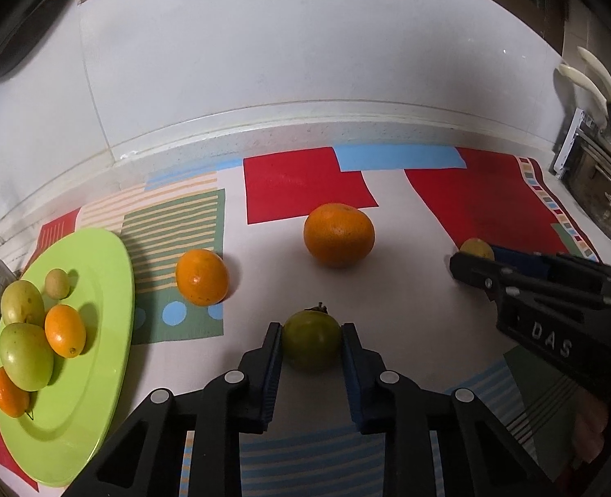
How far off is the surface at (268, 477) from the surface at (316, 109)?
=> 286 millimeters
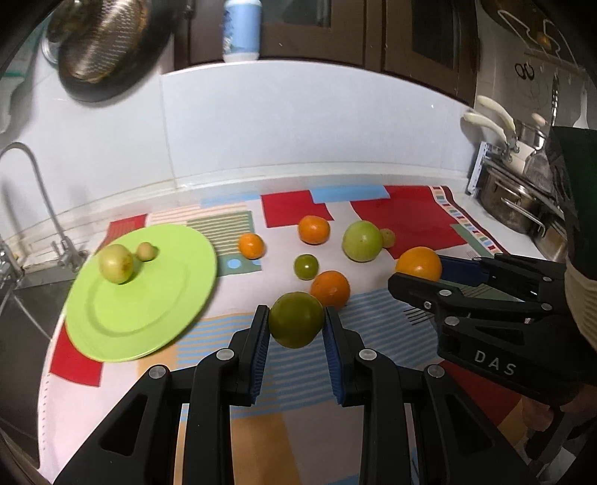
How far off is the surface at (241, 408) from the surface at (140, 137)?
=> 399 millimeters
